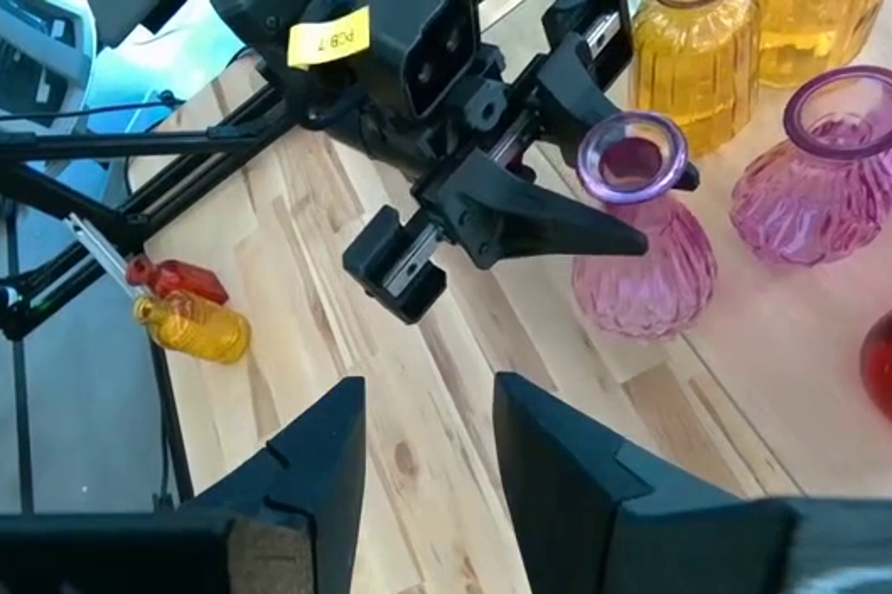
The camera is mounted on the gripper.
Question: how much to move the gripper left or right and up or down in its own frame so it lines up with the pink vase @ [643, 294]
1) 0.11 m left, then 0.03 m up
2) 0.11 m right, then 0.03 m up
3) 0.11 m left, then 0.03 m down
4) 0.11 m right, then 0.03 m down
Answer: 4) 0.11 m right, then 0.03 m down

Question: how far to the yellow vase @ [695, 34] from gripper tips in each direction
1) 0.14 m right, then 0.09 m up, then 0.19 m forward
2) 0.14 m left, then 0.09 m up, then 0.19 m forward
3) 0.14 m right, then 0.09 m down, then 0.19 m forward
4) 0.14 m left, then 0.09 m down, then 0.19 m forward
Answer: 1) 0.14 m right, then 0.09 m up, then 0.19 m forward

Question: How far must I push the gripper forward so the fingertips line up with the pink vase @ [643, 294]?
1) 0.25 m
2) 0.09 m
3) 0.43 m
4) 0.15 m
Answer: 4) 0.15 m

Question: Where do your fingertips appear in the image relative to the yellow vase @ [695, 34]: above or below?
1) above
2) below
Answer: 2) below

